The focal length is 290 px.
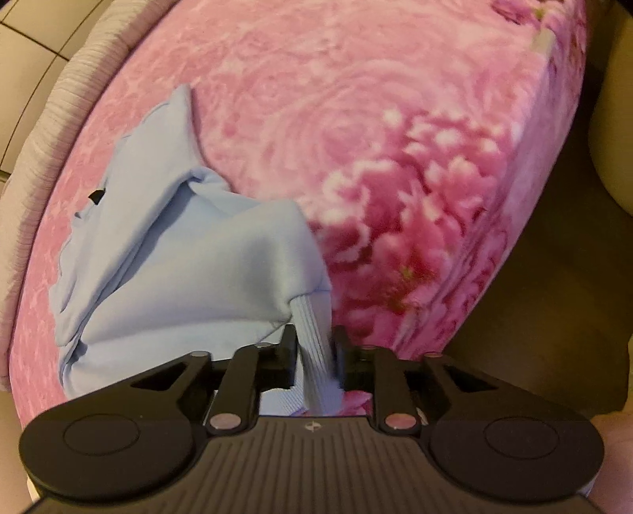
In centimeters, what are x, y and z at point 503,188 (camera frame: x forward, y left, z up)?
(17.7, -14.0, 6.0)

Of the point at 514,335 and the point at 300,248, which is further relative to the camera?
the point at 514,335

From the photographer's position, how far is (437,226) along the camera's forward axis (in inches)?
6.77

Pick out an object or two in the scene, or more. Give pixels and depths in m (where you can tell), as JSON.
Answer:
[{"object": "sweatshirt", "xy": [190, 269]}, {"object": "blanket", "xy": [376, 138], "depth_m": 0.193}]

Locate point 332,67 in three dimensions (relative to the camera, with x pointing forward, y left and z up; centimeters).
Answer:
(22.2, -1.8, 18.4)

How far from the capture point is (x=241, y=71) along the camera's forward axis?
11.00 inches

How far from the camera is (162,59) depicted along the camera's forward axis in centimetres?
40.7

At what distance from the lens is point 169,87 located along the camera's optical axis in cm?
35.8

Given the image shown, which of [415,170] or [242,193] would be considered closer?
[415,170]

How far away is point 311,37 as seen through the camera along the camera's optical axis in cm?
24.2

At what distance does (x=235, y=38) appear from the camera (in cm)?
31.0

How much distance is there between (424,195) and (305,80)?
6.33 inches

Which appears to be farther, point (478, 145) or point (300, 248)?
point (478, 145)

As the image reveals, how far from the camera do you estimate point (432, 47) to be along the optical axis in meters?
0.182

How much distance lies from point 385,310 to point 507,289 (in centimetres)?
53.3

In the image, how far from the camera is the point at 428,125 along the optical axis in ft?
0.585

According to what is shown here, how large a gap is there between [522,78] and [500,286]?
513 millimetres

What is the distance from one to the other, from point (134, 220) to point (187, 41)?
0.382 m
